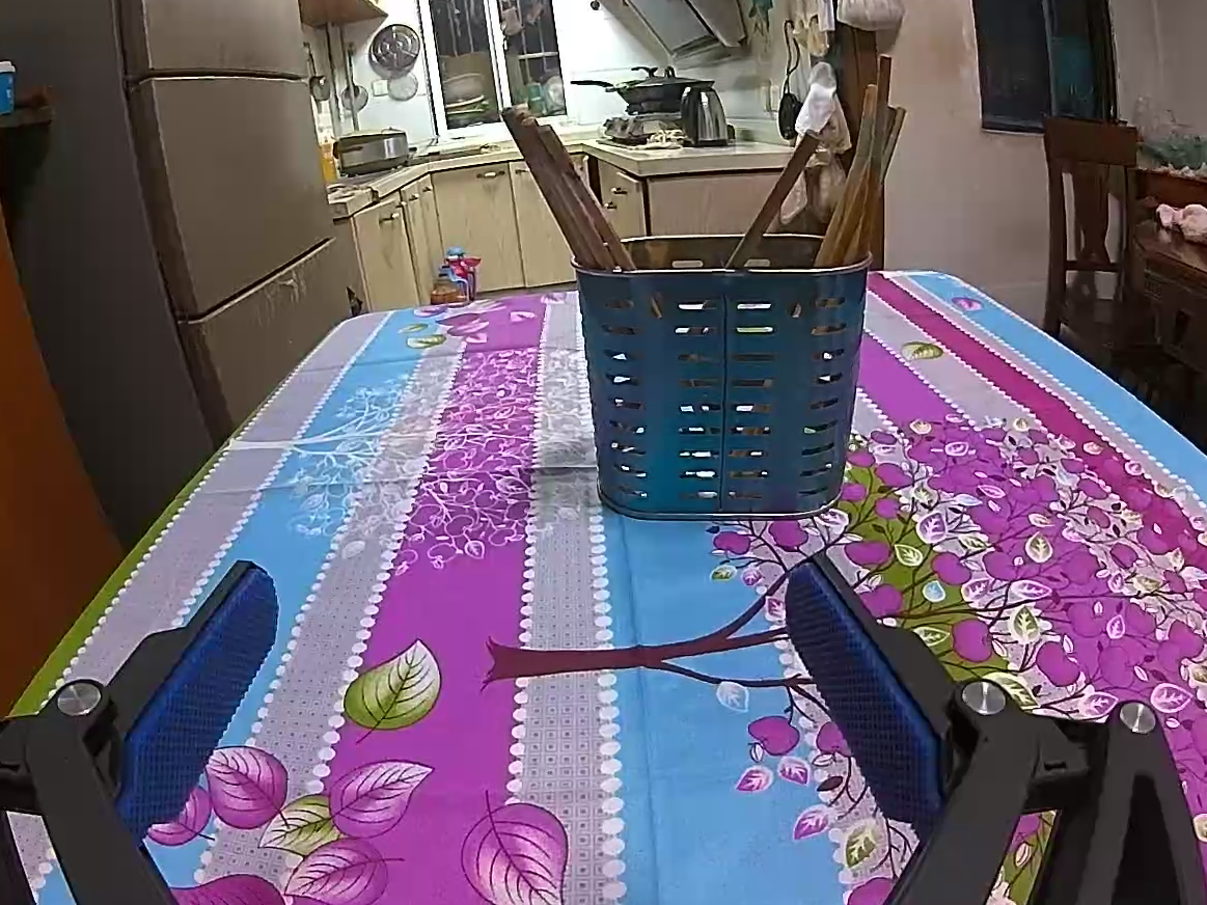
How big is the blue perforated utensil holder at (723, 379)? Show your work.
Real size ≈ 15.8 cm
Opposite edges: (722, 237), (728, 515)
Size in the image = √((728 − 722)² + (515 − 237)²) = 278 px
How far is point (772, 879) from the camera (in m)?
0.153
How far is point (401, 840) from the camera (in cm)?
18.7
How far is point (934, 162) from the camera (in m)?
1.356
